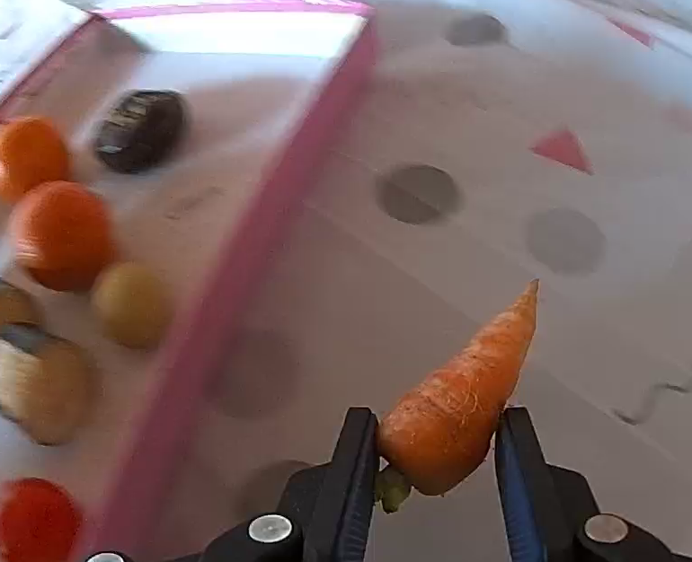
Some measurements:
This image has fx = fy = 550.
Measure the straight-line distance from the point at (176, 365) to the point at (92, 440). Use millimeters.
~51 mm
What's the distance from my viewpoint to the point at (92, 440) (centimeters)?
~16.1 cm
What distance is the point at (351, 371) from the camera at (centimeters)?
~16.7 cm
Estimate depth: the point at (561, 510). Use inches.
~2.9 in
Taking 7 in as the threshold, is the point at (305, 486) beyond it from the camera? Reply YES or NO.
NO
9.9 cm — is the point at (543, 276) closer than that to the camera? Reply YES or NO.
NO
